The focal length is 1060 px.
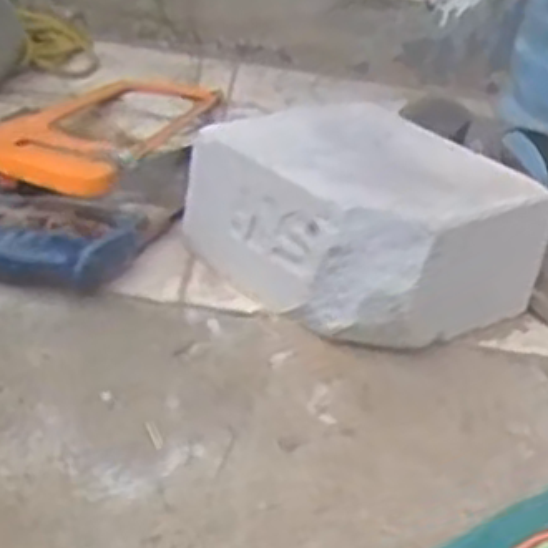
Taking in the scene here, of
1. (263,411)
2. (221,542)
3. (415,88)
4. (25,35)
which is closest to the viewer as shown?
(221,542)

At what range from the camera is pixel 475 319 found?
744mm

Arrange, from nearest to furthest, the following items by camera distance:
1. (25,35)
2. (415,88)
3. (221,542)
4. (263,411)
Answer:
(221,542) < (263,411) < (25,35) < (415,88)

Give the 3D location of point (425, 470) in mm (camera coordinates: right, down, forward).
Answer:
(94, 122, 658)

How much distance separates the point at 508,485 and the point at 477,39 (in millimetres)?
725

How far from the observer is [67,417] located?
65.0 centimetres

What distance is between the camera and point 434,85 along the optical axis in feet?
4.18

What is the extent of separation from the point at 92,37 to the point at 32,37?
11.3 cm

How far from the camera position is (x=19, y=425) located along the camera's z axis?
0.64 m

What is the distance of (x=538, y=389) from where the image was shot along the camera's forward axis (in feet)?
2.40

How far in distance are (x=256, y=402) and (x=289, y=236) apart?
0.366 feet

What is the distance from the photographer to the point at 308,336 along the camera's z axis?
0.72 m

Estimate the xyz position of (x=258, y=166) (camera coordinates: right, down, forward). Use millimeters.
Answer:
(-11, -72, 725)

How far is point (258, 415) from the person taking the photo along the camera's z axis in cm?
67.4

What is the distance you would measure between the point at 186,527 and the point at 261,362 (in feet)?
0.46

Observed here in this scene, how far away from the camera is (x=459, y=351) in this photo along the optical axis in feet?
2.41

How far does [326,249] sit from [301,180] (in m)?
0.06

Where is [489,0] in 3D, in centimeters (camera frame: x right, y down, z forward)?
(24.4, -31.0, 124.8)

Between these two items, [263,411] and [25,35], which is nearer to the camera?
[263,411]

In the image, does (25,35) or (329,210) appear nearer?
(329,210)

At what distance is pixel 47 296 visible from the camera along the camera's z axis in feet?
2.32

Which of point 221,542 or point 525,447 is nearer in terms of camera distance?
point 221,542

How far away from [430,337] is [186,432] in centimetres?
18.3
